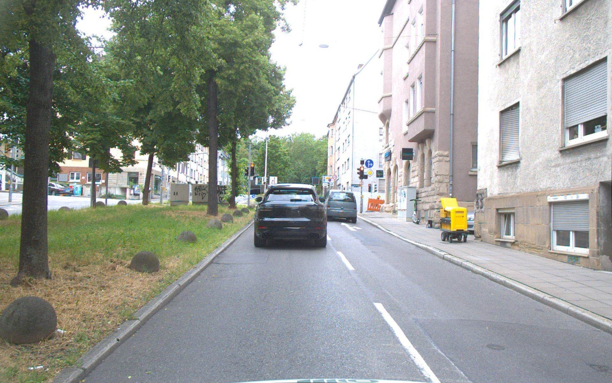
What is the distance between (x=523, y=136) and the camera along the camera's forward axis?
15.0 m

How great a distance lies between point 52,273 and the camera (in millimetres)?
7028

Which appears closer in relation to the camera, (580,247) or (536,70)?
(580,247)

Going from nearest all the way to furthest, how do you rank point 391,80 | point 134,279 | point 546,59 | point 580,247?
point 134,279 → point 580,247 → point 546,59 → point 391,80

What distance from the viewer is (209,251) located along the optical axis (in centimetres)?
1159

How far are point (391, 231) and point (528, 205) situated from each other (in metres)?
7.95

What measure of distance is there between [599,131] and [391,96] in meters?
24.4

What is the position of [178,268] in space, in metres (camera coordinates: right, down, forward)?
(-2.33, 1.34, 9.02)

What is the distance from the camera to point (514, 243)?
605 inches

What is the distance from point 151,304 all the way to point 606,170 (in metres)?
9.61

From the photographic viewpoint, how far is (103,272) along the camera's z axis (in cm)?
810

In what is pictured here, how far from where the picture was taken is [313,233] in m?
13.1

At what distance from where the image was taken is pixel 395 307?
6.94 m

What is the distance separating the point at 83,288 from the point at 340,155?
64485 millimetres

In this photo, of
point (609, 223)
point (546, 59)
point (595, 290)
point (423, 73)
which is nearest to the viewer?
point (595, 290)

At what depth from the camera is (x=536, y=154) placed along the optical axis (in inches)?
557

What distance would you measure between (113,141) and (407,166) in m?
16.8

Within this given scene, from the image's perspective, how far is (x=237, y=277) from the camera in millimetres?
9121

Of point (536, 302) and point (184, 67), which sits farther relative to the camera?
point (184, 67)

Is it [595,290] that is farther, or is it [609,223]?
[609,223]

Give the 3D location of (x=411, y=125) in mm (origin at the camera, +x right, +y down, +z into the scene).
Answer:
(5308, -3177, 27283)

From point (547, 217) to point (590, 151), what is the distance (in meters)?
2.32

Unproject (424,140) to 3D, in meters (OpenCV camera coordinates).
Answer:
(5.81, -2.33, 26.44)
